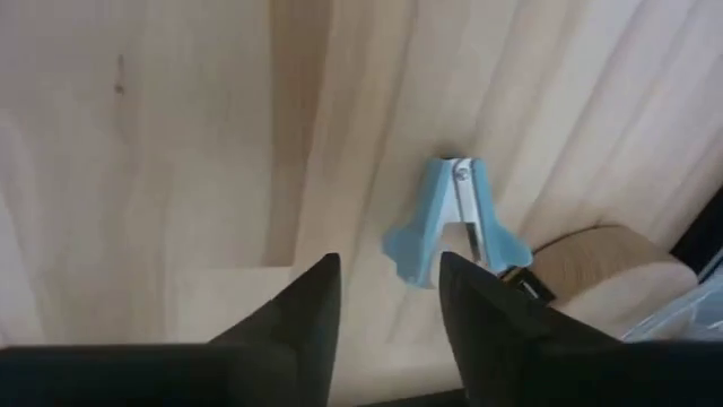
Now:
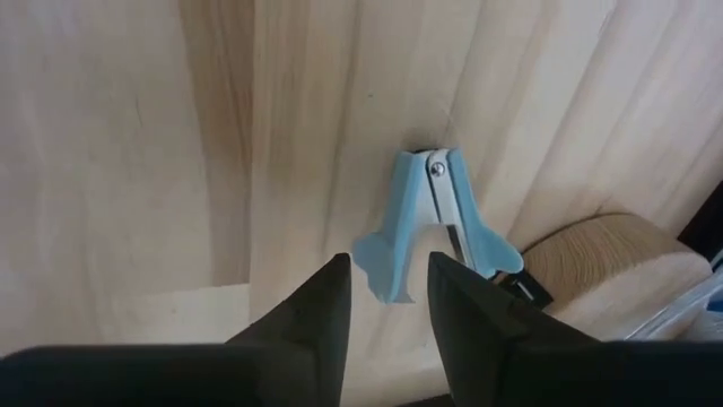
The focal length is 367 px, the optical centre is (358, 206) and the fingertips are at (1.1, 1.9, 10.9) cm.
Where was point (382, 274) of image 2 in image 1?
[411, 263]
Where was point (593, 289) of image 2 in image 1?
[591, 292]
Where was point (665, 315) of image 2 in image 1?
[655, 320]
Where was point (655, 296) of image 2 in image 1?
[645, 302]
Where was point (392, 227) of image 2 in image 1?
[422, 221]
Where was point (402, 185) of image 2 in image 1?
[433, 186]
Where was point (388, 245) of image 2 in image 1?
[418, 236]
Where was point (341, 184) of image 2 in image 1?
[379, 183]
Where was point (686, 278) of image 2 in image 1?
[673, 287]
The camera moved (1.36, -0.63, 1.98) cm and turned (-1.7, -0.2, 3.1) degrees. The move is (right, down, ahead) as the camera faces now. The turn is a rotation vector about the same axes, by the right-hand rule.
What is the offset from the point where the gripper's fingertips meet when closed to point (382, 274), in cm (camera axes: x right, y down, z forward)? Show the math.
In image 1: (411, 263)
Lens distortion: small
With the camera's turn undone = (411, 263) rotated by (1.7, 0.2, -3.1) degrees = (415, 249)
Shift in x = 415 − 382 = 33 px
Pixels from centre = 415 − 358 = 57 px
Depth = (focal length × move right − pixels from centre × move ahead) ÷ shift = (367 × 1.36 − 57 × 1.98) ÷ 33 = (499.12 − 112.86) ÷ 33 = 386.26 ÷ 33 = 11.7 cm
Right of the camera = (x − centre x) × depth ÷ focal length = (382 − 358) × 11.7 ÷ 367 = 0.8 cm
Down from the camera = (y − centre y) × depth ÷ focal length = (274 − 206) × 11.7 ÷ 367 = 2.2 cm
Offset = (right, down, depth) − fingertips = (0.8, 2.2, 11.7) − (1.1, 1.9, 10.9) = (-0.3, 0.3, 0.8) cm
Between the fingers? maybe
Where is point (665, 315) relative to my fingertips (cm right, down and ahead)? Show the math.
In image 1: (655, 320)
Lens distortion: small
With the camera's turn undone = (655, 320) rotated by (1.7, 0.2, -3.1) degrees = (660, 292)
Shift in y = 292 − 315 = -23 px
Pixels from centre = 292 − 206 = 86 px
Depth = (focal length × move down − pixels from centre × move ahead) ÷ shift = (367 × (-0.63) − 86 × 1.98) ÷ (-23) = (-231.21 − 170.28) ÷ (-23) = -401.49 ÷ (-23) = 17.5 cm
Right of the camera ≈ 14.9 cm
Down from the camera ≈ 5.3 cm
Offset = (right, down, depth) − fingertips = (14.9, 5.3, 17.5) − (1.1, 1.9, 10.9) = (13.8, 3.4, 6.6) cm
Between the fingers? no
